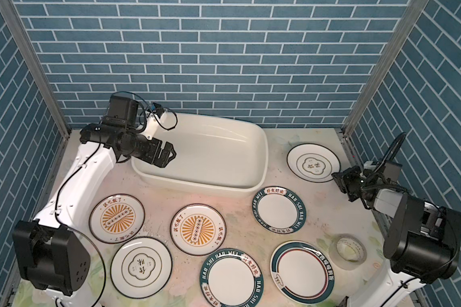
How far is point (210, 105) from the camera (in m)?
1.181
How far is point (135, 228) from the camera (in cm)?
94.4
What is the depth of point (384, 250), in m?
0.554
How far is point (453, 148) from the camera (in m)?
0.760
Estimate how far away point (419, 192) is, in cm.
87.6
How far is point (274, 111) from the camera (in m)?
1.208
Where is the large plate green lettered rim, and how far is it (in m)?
(232, 281), 0.843 m
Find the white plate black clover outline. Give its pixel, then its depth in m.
(141, 267), 0.868 m
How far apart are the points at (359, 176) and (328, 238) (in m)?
0.219
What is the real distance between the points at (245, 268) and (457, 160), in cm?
62.2
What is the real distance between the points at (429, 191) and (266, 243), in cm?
48.4
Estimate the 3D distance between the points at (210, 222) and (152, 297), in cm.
28.1
